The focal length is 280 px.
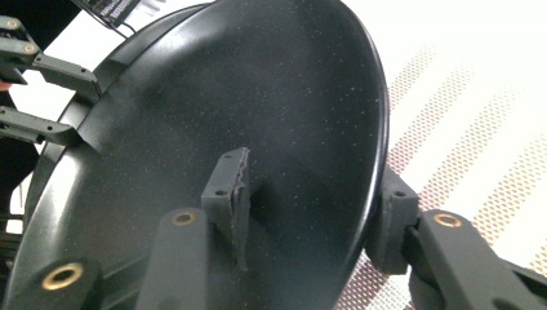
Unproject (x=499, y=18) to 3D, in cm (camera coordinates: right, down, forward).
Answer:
(12.1, -7.2, 14.9)

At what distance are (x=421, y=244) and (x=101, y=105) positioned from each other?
22.7 cm

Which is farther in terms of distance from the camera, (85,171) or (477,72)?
(85,171)

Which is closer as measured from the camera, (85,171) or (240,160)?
(240,160)

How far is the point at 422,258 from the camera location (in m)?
0.07

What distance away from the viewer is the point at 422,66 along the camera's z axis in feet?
0.51

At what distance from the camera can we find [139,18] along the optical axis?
30.7 centimetres

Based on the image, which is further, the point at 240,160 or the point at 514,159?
the point at 514,159

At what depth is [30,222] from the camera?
0.600 feet

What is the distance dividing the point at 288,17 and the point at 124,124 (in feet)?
0.46

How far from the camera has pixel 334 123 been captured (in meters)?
0.10

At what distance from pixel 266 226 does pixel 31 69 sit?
0.703ft

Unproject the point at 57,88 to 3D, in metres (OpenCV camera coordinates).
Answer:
(-0.254, -0.077, 0.328)

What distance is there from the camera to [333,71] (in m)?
0.11

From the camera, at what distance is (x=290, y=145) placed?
0.12 meters

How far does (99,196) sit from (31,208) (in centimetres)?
5.4

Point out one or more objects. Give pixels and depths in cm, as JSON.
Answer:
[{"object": "striped mat", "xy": [465, 149], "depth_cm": 13.3}]

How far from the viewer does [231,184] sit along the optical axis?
0.261 ft
